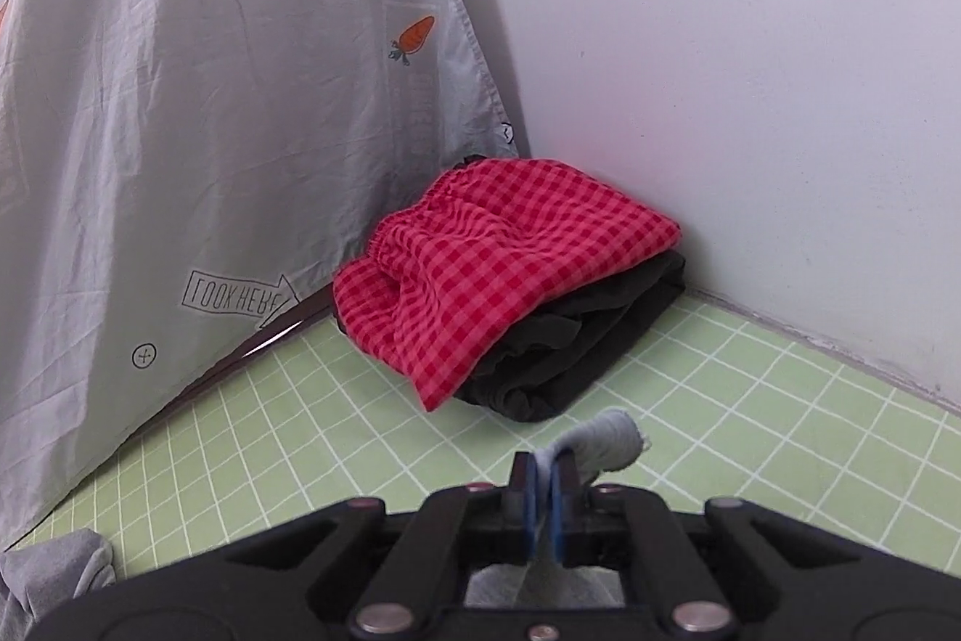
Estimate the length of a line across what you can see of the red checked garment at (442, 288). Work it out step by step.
Real size ~ 24.1 cm
Opposite edges: (358, 346), (599, 182)
Apparent size = sqrt((599 - 358)**2 + (346 - 182)**2) = 292 px
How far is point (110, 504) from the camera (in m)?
0.395
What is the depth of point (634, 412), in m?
0.388
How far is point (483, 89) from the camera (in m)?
0.526
